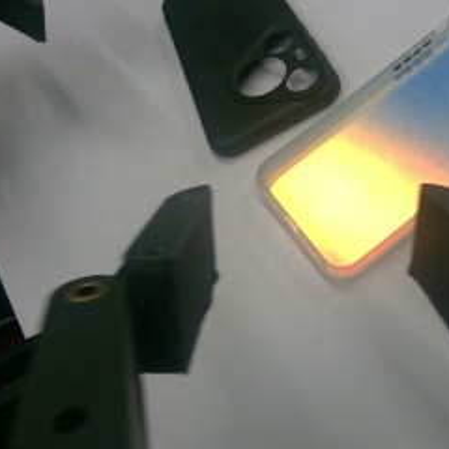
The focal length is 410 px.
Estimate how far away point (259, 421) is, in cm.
15.8
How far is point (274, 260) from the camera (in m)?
0.187
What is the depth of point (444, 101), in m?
0.194
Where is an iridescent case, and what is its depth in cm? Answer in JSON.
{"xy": [442, 115], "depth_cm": 19.1}
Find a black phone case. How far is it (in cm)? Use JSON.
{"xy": [227, 32], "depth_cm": 25.5}
